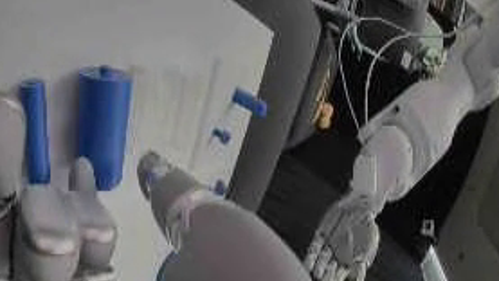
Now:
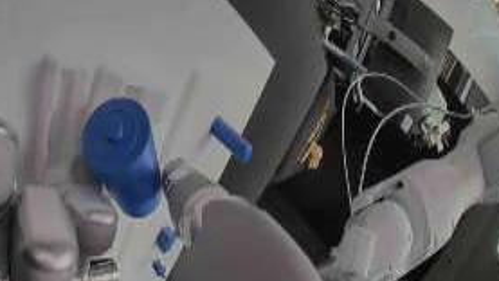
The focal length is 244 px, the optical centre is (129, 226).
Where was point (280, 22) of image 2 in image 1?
[273, 0]
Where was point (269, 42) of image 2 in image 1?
[265, 17]
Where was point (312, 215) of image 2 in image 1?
[331, 174]
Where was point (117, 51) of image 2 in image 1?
[170, 48]
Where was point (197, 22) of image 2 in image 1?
[215, 18]
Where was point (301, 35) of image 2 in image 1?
[293, 5]
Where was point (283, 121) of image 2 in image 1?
[289, 83]
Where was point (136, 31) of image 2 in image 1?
[179, 32]
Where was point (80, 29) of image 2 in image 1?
[148, 36]
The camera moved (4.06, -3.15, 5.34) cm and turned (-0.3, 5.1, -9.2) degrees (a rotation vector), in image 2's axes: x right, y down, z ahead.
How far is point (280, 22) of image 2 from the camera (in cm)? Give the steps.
Match in image 1: (273, 0)
Lens distortion: too large to triangulate
Estimated depth ≈ 20.6 cm
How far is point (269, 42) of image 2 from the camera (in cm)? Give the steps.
Match in image 1: (265, 17)
Lens distortion: too large to triangulate
Estimated depth ≈ 21.5 cm
